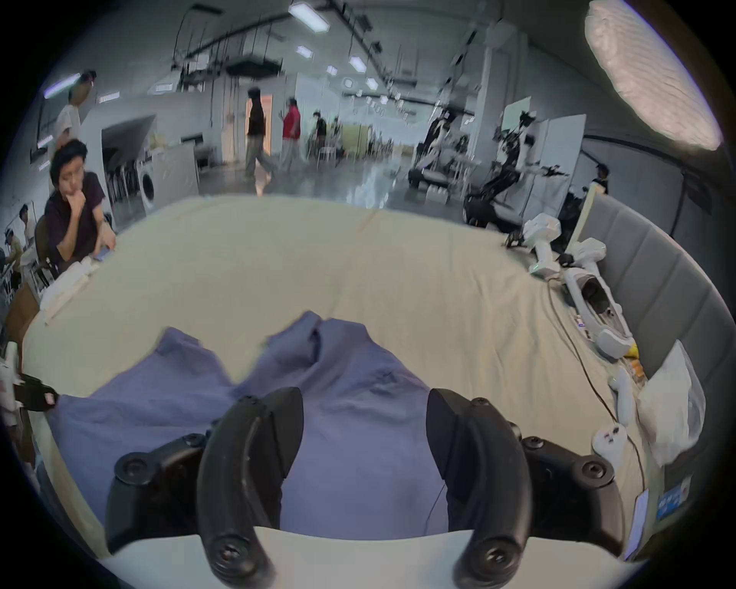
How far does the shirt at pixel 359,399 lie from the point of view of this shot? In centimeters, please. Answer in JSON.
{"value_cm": 22.5}
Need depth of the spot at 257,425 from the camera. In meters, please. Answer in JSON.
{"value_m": 0.063}
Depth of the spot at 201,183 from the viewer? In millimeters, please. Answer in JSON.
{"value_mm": 3604}
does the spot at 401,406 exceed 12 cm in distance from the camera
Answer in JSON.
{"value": true}
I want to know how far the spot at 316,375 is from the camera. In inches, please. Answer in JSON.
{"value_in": 9.2}
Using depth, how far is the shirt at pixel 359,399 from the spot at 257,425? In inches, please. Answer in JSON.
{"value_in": 7.0}
